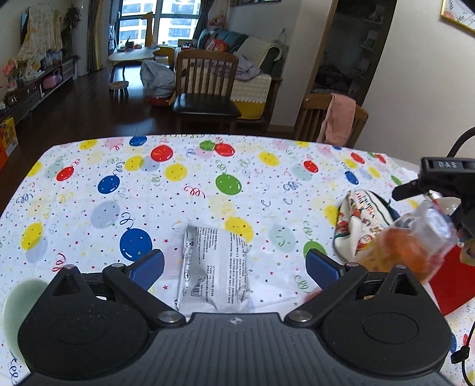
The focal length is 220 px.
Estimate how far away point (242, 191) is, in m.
0.357
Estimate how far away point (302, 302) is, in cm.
23.8
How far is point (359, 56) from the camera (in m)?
2.372
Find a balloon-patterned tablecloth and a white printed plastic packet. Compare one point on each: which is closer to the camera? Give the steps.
Balloon-patterned tablecloth: at (177, 190), depth ≈ 33.5 cm
White printed plastic packet: at (214, 268), depth ≈ 21.4 cm
Compare the depths: 21.4 < 33.5
Closer: white printed plastic packet
